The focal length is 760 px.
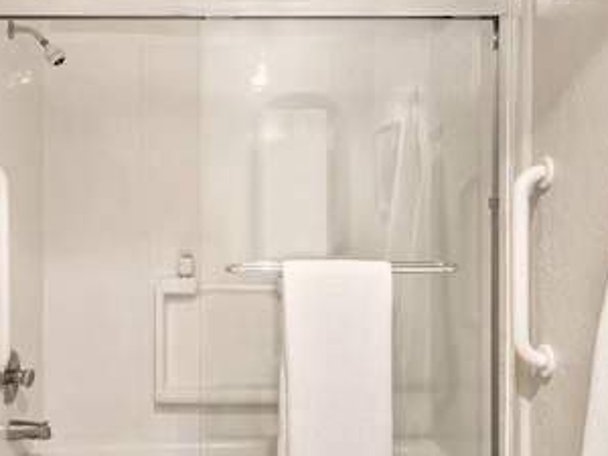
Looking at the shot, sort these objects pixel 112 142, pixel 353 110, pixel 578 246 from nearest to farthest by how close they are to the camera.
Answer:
pixel 578 246 < pixel 353 110 < pixel 112 142

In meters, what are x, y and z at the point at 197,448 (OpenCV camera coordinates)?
(-0.30, 0.61, 2.04)

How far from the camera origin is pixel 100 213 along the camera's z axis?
253cm

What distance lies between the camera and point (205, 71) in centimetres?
205

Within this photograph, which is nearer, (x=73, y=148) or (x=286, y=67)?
(x=286, y=67)

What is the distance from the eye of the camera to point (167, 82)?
222cm

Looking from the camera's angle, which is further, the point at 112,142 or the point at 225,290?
the point at 112,142

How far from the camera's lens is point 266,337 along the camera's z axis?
203cm

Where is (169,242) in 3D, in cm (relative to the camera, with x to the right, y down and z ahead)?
(-40, 4, 222)

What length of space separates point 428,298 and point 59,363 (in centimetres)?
131

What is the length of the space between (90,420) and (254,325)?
79 centimetres

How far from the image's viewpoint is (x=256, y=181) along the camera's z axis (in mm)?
2012

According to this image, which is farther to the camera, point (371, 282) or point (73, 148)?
point (73, 148)

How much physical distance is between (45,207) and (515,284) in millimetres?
1534

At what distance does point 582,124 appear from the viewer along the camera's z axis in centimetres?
169

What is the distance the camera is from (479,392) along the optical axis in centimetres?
209

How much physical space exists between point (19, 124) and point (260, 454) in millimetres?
1238

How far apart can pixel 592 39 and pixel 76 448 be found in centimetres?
181

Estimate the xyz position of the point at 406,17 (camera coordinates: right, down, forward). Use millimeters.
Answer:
(261, -544, 2078)

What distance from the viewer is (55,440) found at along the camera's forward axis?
2303mm

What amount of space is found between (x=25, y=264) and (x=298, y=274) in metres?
1.00

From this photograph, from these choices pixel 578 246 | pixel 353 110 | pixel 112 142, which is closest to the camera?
pixel 578 246

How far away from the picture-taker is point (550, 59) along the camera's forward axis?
189 cm
